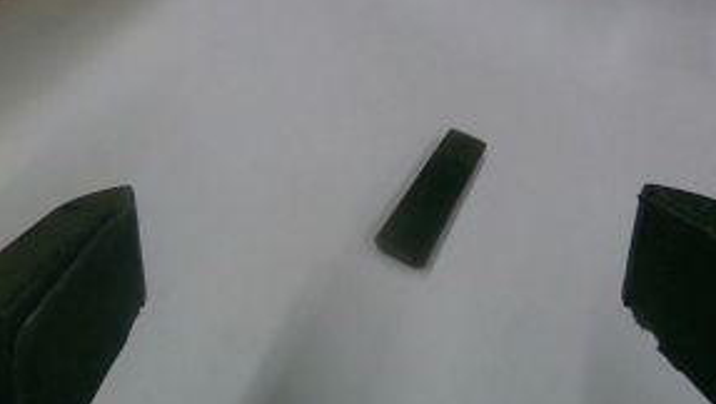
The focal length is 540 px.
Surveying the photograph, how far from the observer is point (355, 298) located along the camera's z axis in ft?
0.579

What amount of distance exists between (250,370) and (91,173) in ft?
0.310

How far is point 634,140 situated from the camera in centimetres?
23.8

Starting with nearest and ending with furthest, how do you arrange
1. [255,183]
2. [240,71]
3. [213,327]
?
[213,327]
[255,183]
[240,71]

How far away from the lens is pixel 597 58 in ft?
0.889

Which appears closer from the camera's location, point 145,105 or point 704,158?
point 145,105

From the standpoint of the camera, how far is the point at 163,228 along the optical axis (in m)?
0.182

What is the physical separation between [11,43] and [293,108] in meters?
0.130

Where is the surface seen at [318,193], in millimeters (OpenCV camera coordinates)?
(-15, -3, 199)

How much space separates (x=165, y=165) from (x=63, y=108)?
0.053 m

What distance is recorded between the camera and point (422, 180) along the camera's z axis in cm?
20.0

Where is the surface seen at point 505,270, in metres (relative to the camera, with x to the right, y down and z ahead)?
(0.050, 0.023, 0.190)

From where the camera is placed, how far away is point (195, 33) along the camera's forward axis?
24.6 centimetres

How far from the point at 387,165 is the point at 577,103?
100 millimetres

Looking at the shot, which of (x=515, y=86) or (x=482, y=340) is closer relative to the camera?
(x=482, y=340)

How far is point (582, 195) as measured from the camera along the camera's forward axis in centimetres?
21.5

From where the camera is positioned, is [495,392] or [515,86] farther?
[515,86]

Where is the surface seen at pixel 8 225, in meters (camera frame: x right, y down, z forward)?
(-0.117, 0.008, 0.174)

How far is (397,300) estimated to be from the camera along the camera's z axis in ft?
0.583

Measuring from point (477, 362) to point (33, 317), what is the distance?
135 mm

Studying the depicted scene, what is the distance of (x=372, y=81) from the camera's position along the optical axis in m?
0.241

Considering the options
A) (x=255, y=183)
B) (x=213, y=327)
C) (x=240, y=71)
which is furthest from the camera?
(x=240, y=71)

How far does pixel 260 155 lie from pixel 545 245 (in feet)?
0.360
